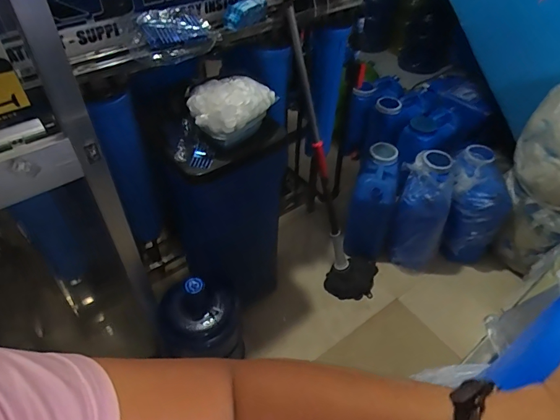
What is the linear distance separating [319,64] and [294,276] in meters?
0.894

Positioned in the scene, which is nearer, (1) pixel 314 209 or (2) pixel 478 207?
(2) pixel 478 207

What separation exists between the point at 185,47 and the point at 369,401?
88.8 centimetres

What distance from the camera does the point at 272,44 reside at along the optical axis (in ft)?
3.617

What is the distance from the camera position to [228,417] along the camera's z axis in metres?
0.282

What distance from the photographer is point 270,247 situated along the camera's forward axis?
5.172 ft

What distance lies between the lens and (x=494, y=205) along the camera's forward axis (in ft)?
4.791

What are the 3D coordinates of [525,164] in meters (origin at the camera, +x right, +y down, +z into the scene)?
(0.881, -0.162, 1.431)

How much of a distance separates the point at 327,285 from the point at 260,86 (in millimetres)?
900

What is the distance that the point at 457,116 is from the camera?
196.7 cm

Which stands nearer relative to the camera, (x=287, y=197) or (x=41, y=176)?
(x=41, y=176)

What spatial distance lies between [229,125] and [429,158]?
0.974 meters

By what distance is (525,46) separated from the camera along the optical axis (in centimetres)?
172.6

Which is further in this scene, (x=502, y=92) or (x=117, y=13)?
(x=502, y=92)

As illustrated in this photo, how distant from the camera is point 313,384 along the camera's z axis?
0.914 feet

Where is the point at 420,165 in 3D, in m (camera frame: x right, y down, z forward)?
(0.560, -0.177, 1.593)

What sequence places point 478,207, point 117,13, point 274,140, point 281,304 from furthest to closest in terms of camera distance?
point 281,304, point 478,207, point 274,140, point 117,13

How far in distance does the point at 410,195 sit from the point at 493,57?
86.7cm

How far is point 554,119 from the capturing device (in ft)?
4.399

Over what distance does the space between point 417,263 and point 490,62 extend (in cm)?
100.7

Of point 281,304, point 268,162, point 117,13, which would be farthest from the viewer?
point 281,304

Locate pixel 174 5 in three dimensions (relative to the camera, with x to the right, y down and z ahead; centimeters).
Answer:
(-23.9, -46.6, 91.3)

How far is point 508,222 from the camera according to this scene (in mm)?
1518
